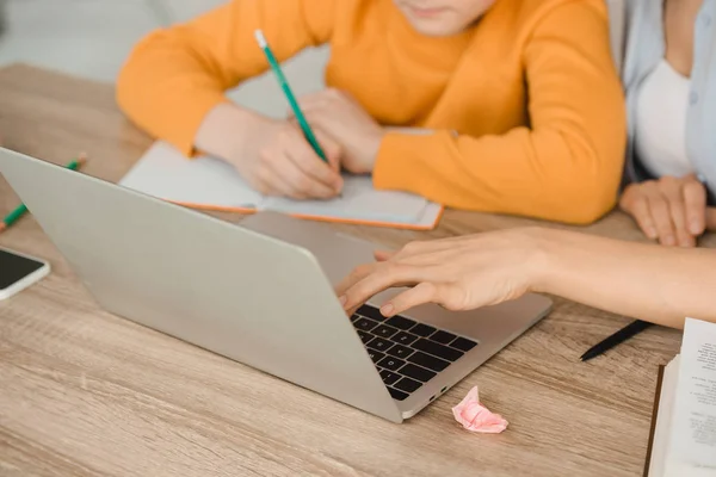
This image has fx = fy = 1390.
Input: How much farther away does the open notebook at (246, 199) sit than the black pen at (616, 339)? (in metres) Leave out the unit.
Output: 0.27
Input: How much farther away does the green pencil at (289, 95) sit than point (653, 298)? (in metres) Leave out the unit.
Output: 0.28
Input: Let me know whether the copybook page at (357, 204) is farther from the camera than 0.7 m.
Output: yep
Input: Tell me which of point (450, 165) and point (183, 370) is more distant from the lens.
Output: point (450, 165)
Input: How far from the camera would you say point (369, 185) is? (in metres) Leave out the unit.
Output: 1.52
Input: Estimate, in the real 3D scene, the distance from the black pen at (616, 339) to the open notebook at (246, 199). (in metres) Leave out the unit.
Output: 0.46
